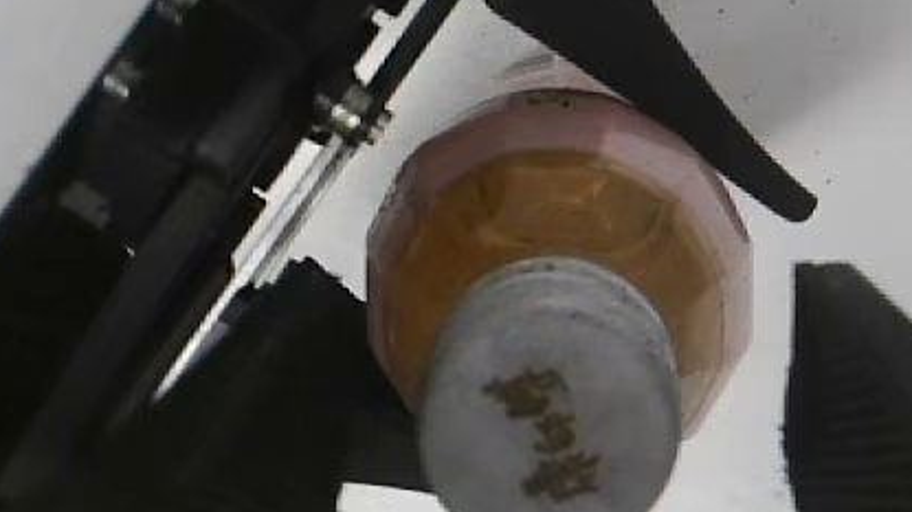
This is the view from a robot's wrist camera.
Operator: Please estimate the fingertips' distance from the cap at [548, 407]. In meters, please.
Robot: 0.008 m
